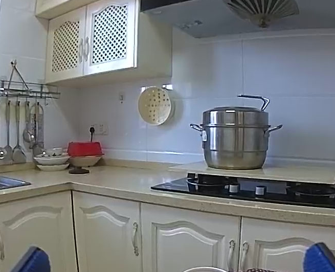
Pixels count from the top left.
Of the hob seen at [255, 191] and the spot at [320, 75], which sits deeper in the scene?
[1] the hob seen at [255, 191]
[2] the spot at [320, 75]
[2] the spot at [320, 75]
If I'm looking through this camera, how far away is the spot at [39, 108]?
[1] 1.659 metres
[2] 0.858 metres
[1] 1.659 metres
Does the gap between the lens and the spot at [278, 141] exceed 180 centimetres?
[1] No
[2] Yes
[1] No
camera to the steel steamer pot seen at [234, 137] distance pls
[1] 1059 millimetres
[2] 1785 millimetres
[1] 1059 millimetres
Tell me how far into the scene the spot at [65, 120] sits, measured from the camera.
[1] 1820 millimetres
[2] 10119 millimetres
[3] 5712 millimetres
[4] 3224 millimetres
[1] 1820 millimetres
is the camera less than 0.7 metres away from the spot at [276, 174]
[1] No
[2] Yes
[1] No
